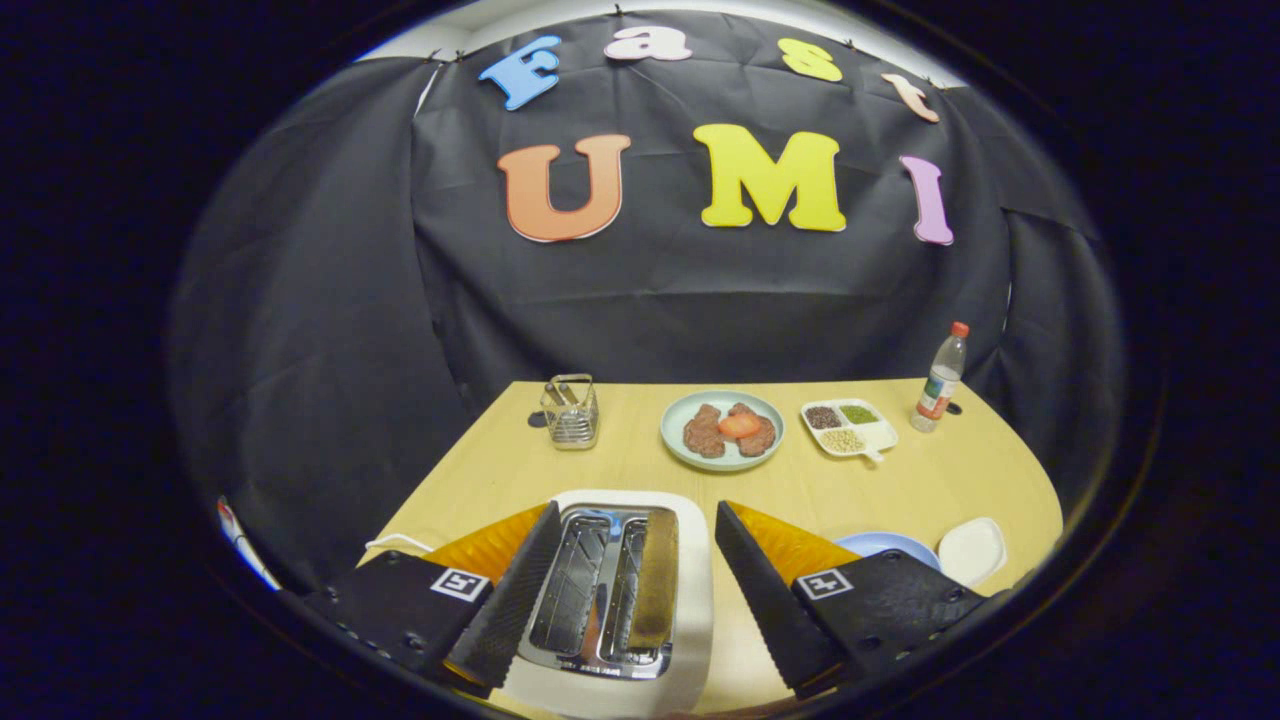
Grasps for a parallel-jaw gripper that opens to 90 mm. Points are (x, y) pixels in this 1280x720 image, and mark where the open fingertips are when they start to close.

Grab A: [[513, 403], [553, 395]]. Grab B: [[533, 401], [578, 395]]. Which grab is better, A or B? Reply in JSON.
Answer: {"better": "B", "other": "finger_hits_object"}

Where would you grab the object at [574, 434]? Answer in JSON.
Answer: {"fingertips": [[540, 394], [580, 398]]}

